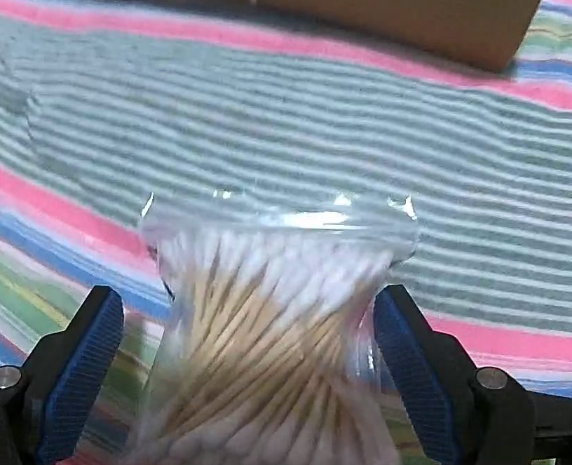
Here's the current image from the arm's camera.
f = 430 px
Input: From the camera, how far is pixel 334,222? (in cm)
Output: 13 cm.
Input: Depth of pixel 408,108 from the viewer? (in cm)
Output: 14 cm.
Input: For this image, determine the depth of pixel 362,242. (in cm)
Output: 12 cm.
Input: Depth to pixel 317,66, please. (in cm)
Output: 15 cm.
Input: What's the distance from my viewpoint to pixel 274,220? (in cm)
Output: 13 cm.
